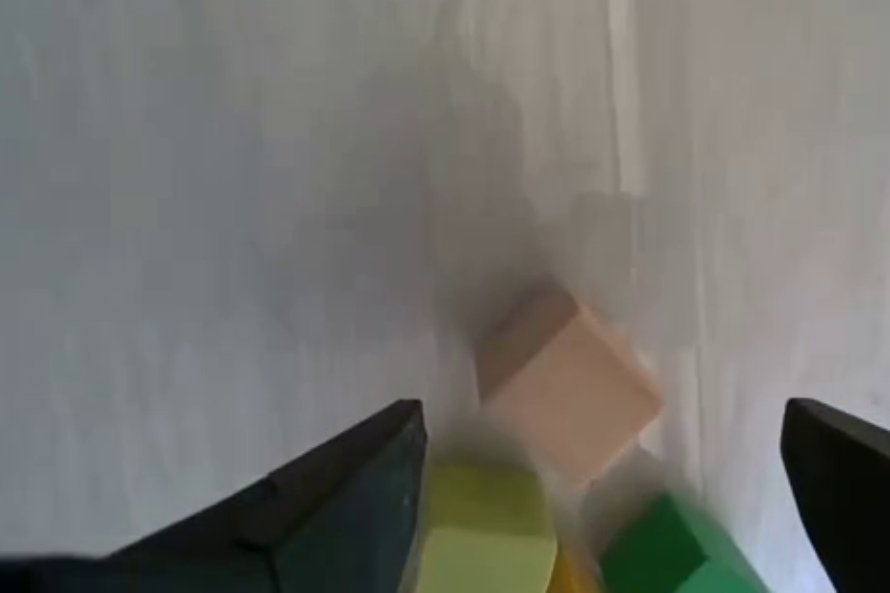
How far would the fingers have to move in a straight line to touch the tan block seen at 569,389? Tell me briefly.
Answer:
That's about 0.026 metres.
